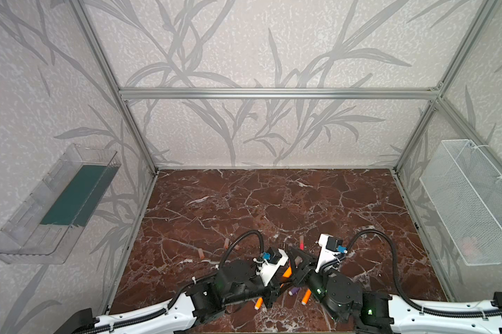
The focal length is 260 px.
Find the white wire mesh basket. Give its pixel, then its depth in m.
(477, 226), 0.793 m
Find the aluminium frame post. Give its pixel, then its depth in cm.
(92, 35), 80.0 cm
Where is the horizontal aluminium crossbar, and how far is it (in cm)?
(122, 93), 95.4 cm
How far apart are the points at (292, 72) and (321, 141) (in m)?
0.358
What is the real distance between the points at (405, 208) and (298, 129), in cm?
57.2
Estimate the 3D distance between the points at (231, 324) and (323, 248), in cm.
41.8
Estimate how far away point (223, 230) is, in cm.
101.8
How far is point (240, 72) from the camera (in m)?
0.932
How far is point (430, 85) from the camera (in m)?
0.964
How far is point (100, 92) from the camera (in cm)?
89.0
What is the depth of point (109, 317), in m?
0.462
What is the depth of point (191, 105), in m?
1.025
